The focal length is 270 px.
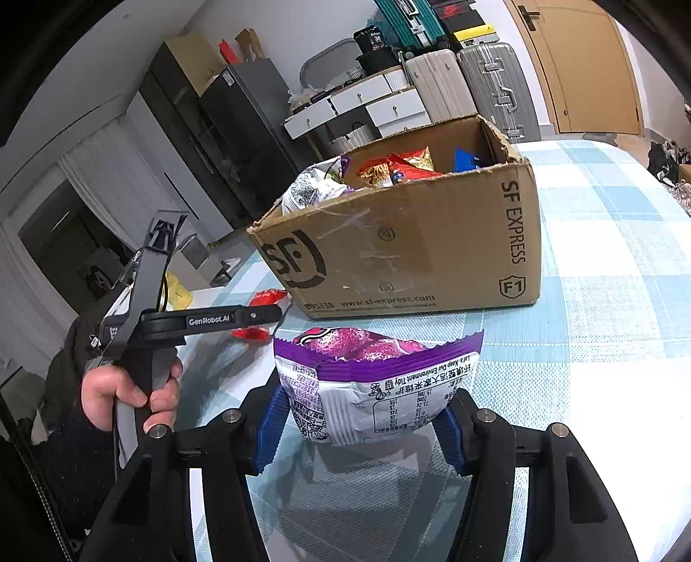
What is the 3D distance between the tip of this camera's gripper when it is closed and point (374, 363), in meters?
0.05

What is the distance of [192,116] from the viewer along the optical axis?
1967 millimetres

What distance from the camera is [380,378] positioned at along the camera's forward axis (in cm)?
8.0

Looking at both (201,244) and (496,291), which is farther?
(201,244)

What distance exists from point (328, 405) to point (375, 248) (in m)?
0.10

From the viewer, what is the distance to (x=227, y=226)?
3083mm

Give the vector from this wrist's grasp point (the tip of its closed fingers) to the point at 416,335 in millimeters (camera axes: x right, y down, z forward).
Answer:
(43, -11, 59)

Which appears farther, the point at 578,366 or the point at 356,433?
the point at 578,366

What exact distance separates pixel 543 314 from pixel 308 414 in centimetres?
16.0

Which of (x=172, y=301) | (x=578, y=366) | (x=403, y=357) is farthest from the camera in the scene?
(x=172, y=301)

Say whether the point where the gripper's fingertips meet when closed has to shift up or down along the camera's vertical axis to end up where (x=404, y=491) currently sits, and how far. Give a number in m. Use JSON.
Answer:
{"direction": "down", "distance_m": 0.069}

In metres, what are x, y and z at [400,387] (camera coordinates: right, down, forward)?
(0.014, 0.028, 0.080)

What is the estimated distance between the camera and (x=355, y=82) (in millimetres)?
1378

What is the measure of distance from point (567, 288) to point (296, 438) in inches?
8.98

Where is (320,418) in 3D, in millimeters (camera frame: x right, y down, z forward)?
(-12, 42, 88)

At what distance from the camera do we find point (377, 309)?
0.653 ft

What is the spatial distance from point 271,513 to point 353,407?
13.4 cm

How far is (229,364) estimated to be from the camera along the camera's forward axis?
0.28m

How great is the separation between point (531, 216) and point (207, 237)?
4068 millimetres

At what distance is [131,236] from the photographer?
8.589 feet

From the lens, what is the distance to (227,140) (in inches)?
80.68

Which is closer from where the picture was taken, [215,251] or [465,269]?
[465,269]

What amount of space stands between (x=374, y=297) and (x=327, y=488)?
13.5cm

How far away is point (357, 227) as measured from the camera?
0.14 m

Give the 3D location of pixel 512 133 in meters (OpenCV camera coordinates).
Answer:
(1.008, -1.067, 1.219)

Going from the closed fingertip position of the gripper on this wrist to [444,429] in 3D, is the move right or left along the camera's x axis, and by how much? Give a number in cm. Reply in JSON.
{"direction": "right", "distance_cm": 3.1}

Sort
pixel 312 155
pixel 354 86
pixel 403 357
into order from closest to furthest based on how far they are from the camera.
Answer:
pixel 403 357 < pixel 354 86 < pixel 312 155
